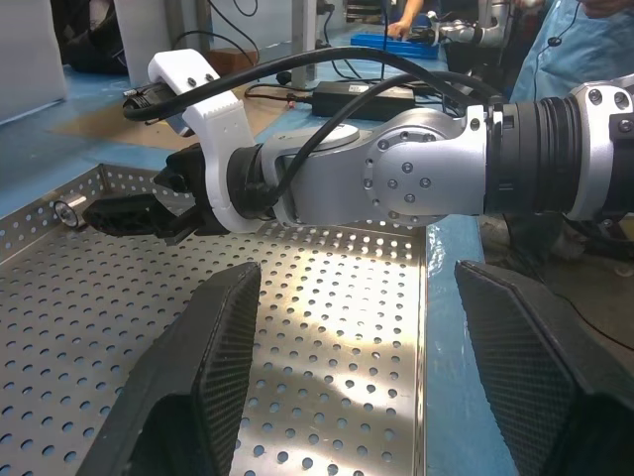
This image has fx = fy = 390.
Tell me if point (x=515, y=208) is farther away than point (x=68, y=369). Yes or no? -> no
Tell me if point (x=585, y=17) is farther away than point (x=211, y=353). Yes or no? -> yes
Tell me if point (x=592, y=458) is farther away than point (x=273, y=356). Yes or no? -> no
Report the depth value at point (x=348, y=359). -> 0.284 metres
Length of the straight line joining point (x=68, y=369) and point (x=585, y=17)? -> 1.348 metres
